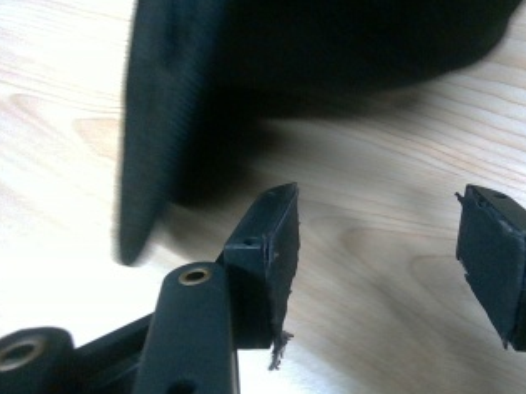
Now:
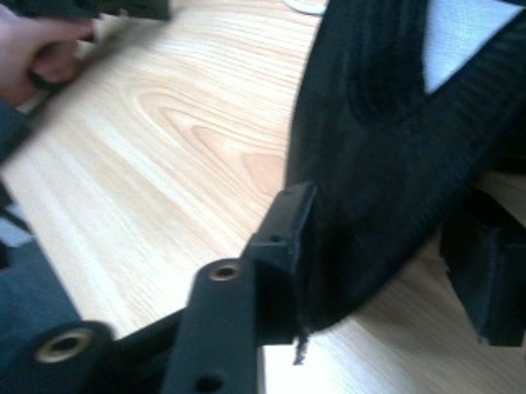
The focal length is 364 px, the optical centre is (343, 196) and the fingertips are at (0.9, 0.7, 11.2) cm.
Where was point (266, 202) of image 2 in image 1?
[102, 164]
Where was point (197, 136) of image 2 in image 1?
[19, 104]
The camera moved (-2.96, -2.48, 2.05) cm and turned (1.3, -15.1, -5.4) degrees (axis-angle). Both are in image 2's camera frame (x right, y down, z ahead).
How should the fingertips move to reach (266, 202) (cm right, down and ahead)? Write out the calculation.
Match in image 1: (102, 164)
Lens distortion: small
Without the rotation = (102, 164) rotated by (-1.3, 15.1, 5.4) degrees = (225, 160)
Parallax in y = 160 − 202 = -42 px
Pixels from centre = 160 − 196 = -36 px
Depth = (focal length × move down − pixels from centre × move ahead) ÷ parallax = (364 × (-2.48) − (-36) × 2.05) ÷ (-42) = (-902.72 − (-73.8)) ÷ (-42) = -828.92 ÷ (-42) = 19.7 cm
Right of the camera = (x − centre x) × depth ÷ focal length = (266 − 343) × 19.7 ÷ 364 = -4.2 cm
Down from the camera = (y − centre y) × depth ÷ focal length = (202 − 196) × 19.7 ÷ 364 = 0.3 cm
From the fingertips = (right, down, depth) − fingertips = (-4.2, 0.3, 19.7) − (0.9, 0.7, 11.2) = (-5.1, -0.4, 8.5) cm
Between the fingers? no
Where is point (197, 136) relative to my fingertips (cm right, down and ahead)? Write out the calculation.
Match in image 1: (19, 104)
Lens distortion: small
Without the rotation = (19, 104) rotated by (-1.3, 15.1, 5.4) degrees = (169, 106)
Parallax in y = 106 − 136 = -30 px
Pixels from centre = 106 − 196 = -90 px
Depth = (focal length × move down − pixels from centre × move ahead) ÷ parallax = (364 × (-2.48) − (-90) × 2.05) ÷ (-30) = (-902.72 − (-184.5)) ÷ (-30) = -718.22 ÷ (-30) = 23.9 cm
Right of the camera = (x − centre x) × depth ÷ focal length = (197 − 343) × 23.9 ÷ 364 = -9.6 cm
Down from the camera = (y − centre y) × depth ÷ focal length = (136 − 196) × 23.9 ÷ 364 = -3.9 cm
From the fingertips = (right, down, depth) − fingertips = (-9.6, -3.9, 23.9) − (0.9, 0.7, 11.2) = (-10.5, -4.6, 12.7) cm
Between the fingers? no
